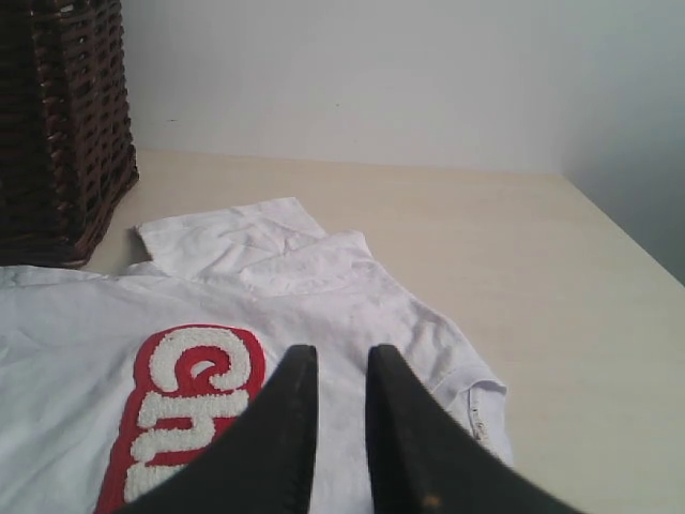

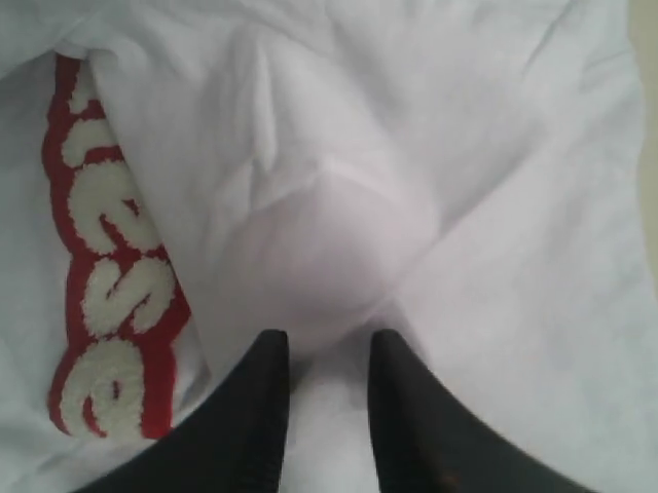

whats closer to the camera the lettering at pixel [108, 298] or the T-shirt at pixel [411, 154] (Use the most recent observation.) the T-shirt
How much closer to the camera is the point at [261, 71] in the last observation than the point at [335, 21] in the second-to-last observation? 39.9 cm
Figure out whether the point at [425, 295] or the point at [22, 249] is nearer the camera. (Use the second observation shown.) the point at [425, 295]
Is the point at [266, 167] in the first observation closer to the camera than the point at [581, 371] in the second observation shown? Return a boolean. false
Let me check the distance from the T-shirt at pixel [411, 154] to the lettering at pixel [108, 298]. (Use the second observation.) 13.4 cm
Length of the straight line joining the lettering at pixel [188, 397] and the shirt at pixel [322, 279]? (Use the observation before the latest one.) 15.9 cm
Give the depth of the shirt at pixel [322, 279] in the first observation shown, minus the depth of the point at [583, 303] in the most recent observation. 29.7 cm
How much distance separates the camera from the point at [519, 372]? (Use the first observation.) 37.7 cm
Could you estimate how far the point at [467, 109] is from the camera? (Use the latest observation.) 15.8 cm
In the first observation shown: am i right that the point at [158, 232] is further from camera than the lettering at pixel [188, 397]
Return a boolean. true
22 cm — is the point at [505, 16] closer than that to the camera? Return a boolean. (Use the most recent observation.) true
